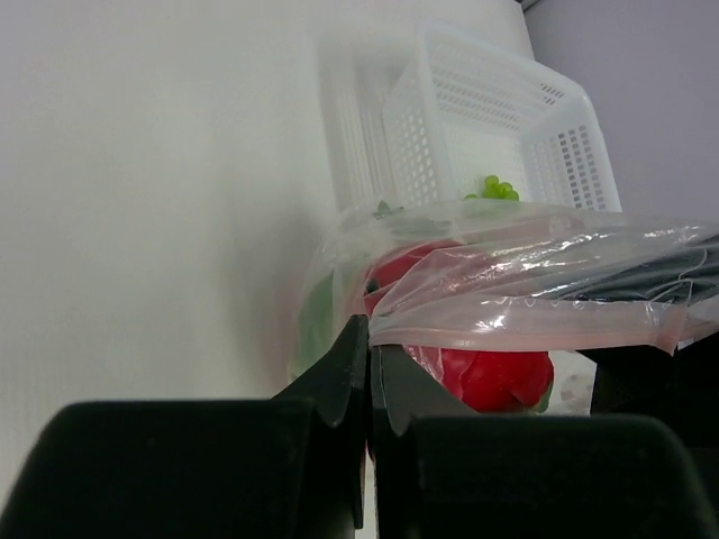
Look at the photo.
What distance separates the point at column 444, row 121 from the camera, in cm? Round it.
55 centimetres
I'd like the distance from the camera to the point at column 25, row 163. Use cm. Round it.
28 centimetres
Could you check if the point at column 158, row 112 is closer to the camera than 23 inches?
Yes
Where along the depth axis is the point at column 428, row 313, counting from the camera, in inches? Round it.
5 inches
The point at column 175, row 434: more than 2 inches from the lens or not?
No
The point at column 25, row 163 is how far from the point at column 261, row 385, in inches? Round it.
9 inches
